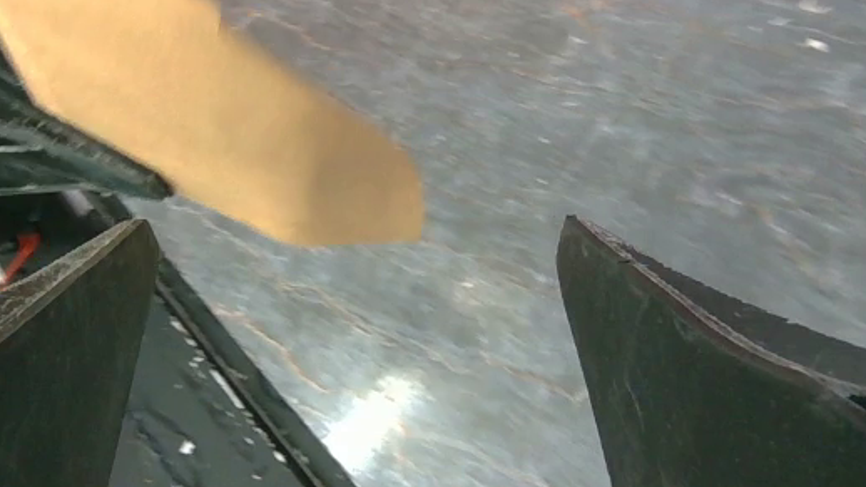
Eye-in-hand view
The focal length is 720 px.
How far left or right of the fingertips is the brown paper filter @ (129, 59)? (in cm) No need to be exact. left by 5 cm
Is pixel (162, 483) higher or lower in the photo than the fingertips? lower
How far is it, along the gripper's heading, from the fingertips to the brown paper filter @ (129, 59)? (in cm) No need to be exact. 3 cm
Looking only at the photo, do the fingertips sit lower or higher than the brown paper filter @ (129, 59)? lower
